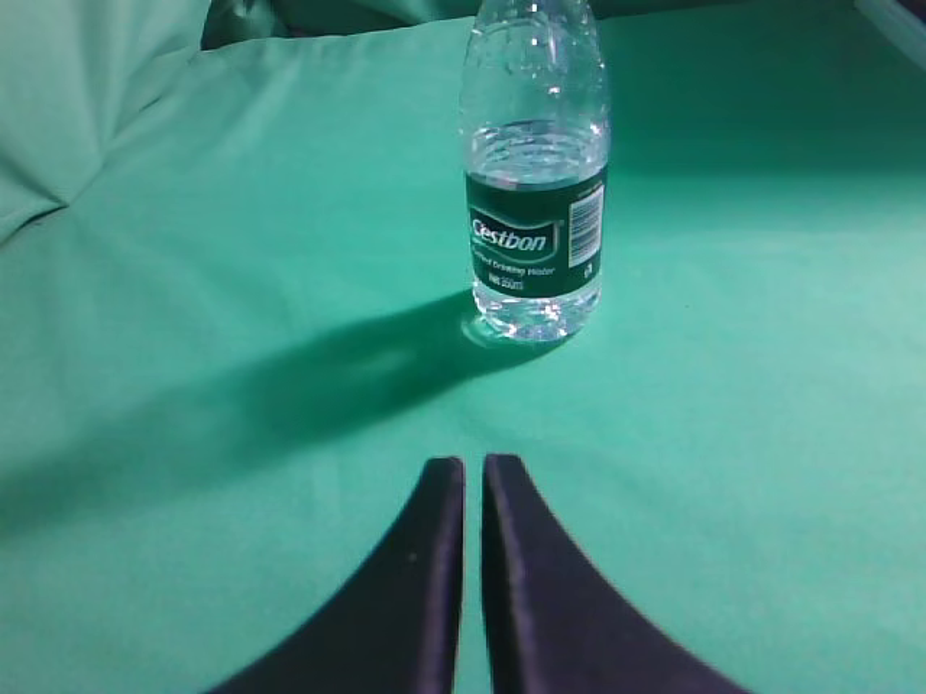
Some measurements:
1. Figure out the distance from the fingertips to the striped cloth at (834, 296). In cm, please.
I can't answer that: there isn't a striped cloth in the photo.
